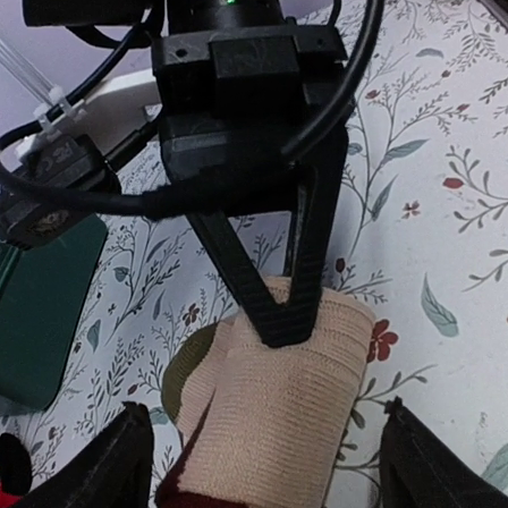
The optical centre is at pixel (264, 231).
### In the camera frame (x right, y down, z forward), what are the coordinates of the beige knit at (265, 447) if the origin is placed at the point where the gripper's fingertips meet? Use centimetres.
0.0, 1.5, 1.3

